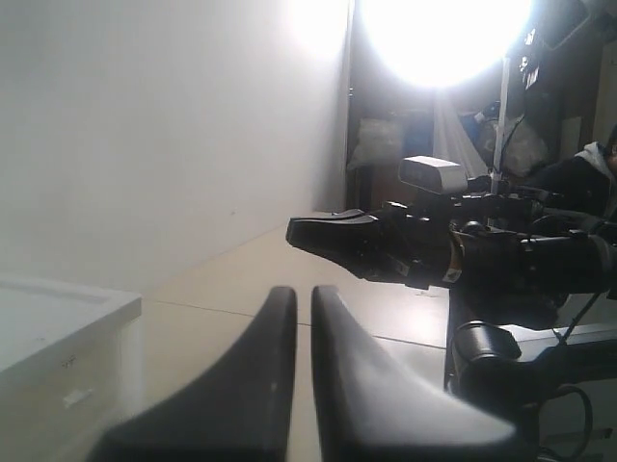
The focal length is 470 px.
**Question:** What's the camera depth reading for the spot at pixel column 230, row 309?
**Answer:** 38.0 in

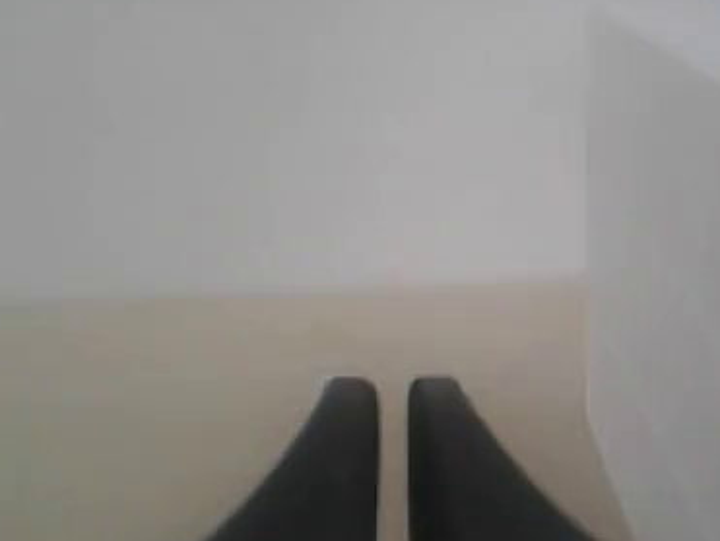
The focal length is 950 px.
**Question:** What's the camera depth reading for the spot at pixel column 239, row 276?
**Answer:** 27.1 in

